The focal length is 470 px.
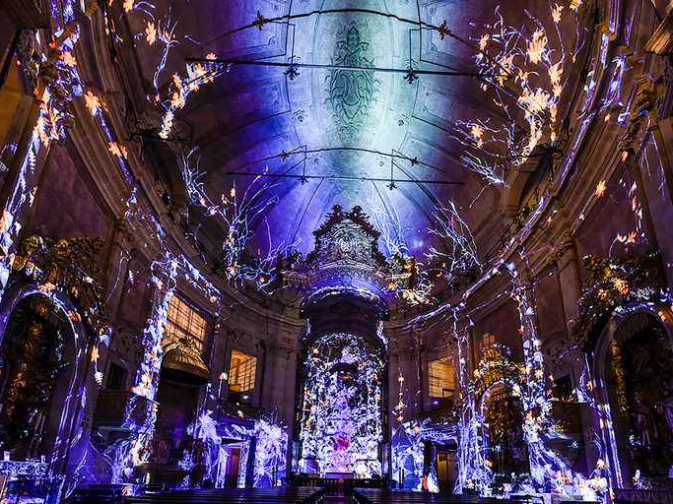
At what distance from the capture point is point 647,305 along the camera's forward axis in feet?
23.7

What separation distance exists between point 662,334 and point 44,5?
10.9 m

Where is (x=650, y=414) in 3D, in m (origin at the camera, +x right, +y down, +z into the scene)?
(5.19, 2.69, 7.61)

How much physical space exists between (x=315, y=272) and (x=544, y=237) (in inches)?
436

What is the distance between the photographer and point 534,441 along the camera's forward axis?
10685 mm

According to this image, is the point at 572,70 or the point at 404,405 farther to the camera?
the point at 404,405

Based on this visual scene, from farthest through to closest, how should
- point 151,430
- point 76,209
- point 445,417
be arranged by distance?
point 445,417 > point 151,430 > point 76,209

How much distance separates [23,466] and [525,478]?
10945 millimetres

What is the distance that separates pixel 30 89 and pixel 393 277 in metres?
16.0

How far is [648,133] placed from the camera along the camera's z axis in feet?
24.9

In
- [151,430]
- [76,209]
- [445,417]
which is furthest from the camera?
[445,417]

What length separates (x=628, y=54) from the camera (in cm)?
782

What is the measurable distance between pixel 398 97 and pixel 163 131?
792 centimetres

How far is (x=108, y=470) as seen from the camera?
34.6 feet

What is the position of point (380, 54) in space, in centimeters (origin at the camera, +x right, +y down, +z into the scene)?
(144, -641, 1519)

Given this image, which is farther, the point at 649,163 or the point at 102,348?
the point at 102,348

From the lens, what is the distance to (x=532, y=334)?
1250cm

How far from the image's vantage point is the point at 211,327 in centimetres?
1674

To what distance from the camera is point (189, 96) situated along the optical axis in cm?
1366

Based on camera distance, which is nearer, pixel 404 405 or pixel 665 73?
pixel 665 73

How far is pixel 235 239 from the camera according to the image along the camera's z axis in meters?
18.5

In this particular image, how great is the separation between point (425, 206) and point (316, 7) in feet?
28.3

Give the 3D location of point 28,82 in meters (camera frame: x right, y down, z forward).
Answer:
(-4.58, -2.53, 7.12)
